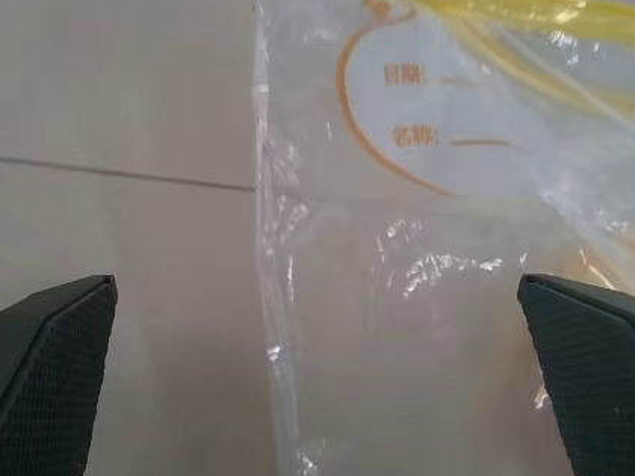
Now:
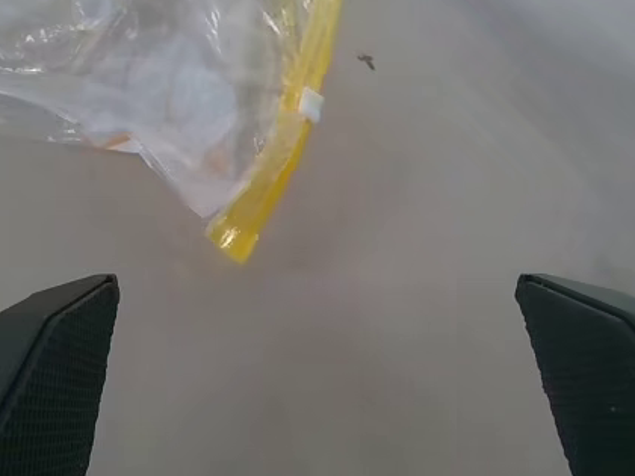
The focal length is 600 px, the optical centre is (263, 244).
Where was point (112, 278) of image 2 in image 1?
on the gripper
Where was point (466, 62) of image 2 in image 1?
out of view
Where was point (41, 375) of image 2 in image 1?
on the gripper
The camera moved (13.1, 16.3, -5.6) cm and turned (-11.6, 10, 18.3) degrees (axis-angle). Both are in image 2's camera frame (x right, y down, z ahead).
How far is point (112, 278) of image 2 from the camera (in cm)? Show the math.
In image 1: it moves with the camera, so can't triangulate
Estimated depth ≈ 10.0 cm
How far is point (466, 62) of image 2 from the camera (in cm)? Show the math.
In image 1: out of view, so can't triangulate
Estimated depth ≈ 26.7 cm
